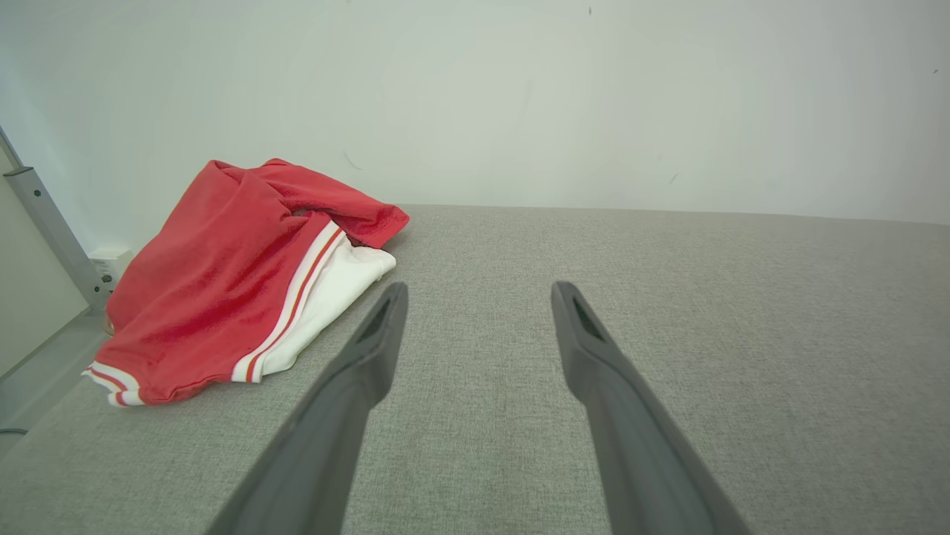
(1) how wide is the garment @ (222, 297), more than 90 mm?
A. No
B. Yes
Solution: B.
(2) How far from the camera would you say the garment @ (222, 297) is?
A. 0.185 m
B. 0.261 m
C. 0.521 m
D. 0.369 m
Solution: B.
